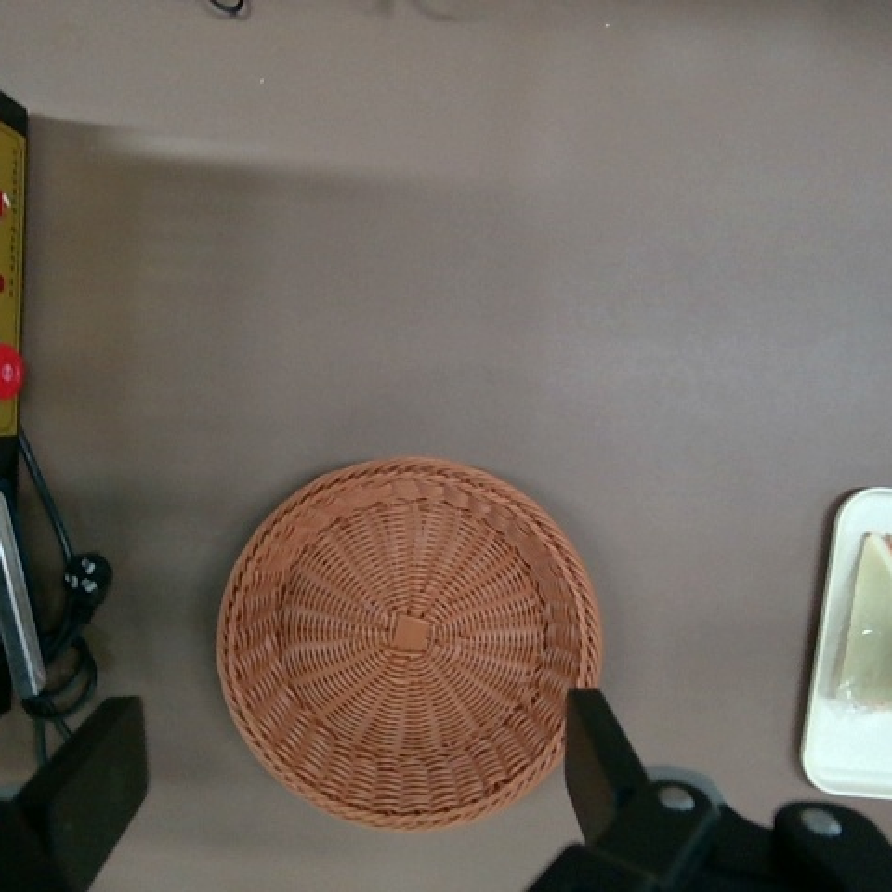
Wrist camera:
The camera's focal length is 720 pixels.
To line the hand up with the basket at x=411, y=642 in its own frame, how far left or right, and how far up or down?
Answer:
left 2.1 cm, down 16.9 cm
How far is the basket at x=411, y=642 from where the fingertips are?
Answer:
43.8 cm
